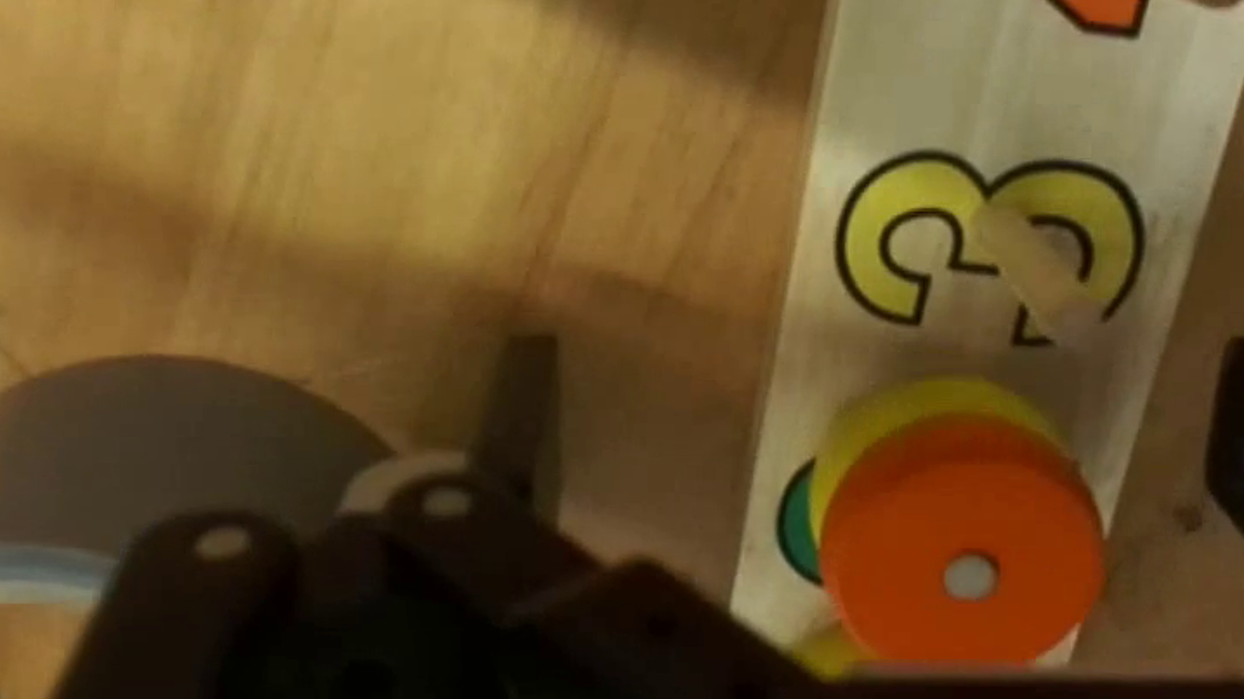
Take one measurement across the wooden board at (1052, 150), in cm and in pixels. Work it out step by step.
Physical size ≈ 5.5 cm
Opposite edges: (818, 90), (1209, 191)
Size in pixels = sqrt((1209 - 818)^2 + (191 - 90)^2) = 404 px
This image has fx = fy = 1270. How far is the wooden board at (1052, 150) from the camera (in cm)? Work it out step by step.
Distance = focal length * physical size / size in pixels = 1270 * 5.5 / 404 = 17.3 cm
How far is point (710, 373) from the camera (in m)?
0.191
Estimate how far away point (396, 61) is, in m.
0.174
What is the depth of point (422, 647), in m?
0.113
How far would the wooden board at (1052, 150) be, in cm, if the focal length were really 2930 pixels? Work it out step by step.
Distance = focal length * physical size / size in pixels = 2930 * 5.5 / 404 = 39.9 cm
